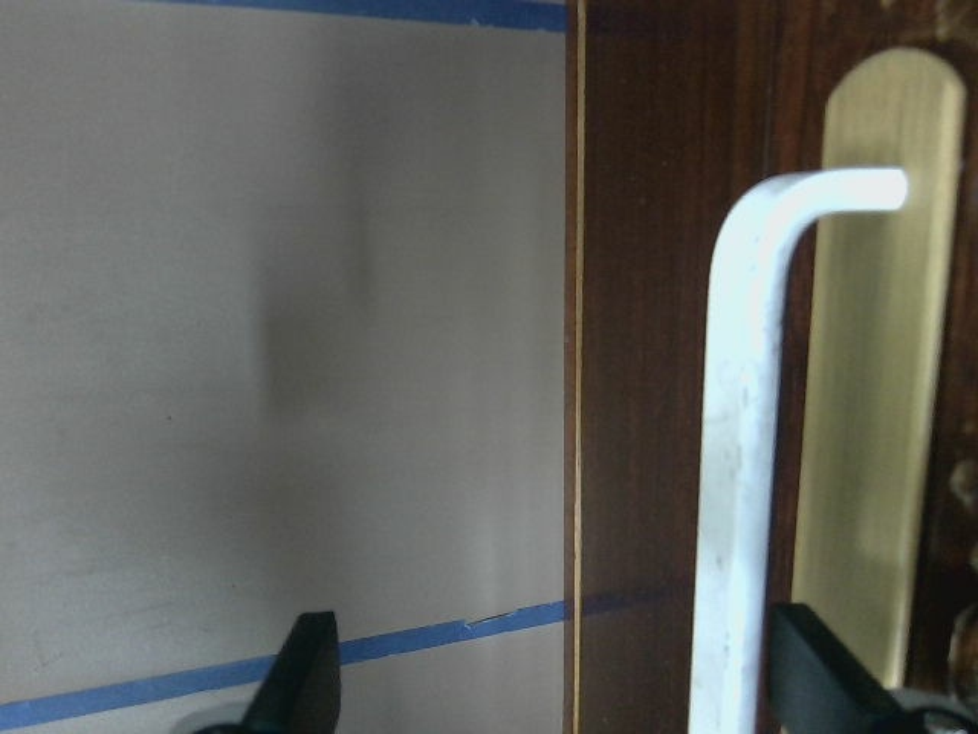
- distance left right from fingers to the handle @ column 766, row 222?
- Right by 0.035 metres
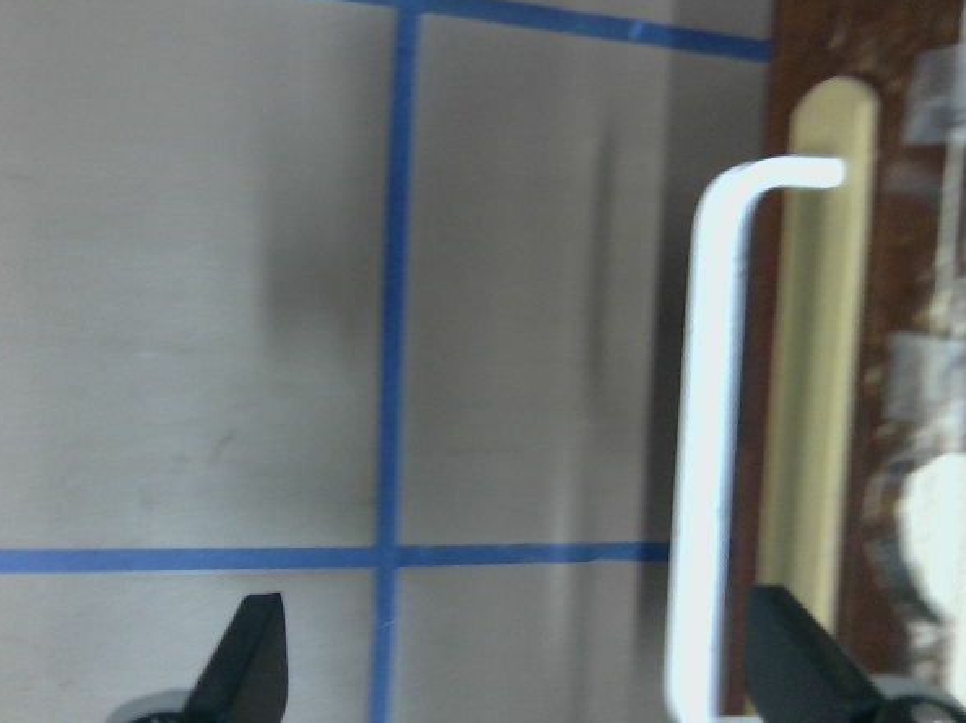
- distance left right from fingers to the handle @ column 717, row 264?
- Right by 0.059 metres
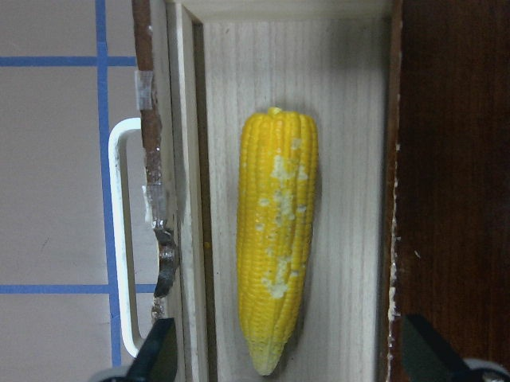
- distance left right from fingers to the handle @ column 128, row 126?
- Left by 0.096 metres
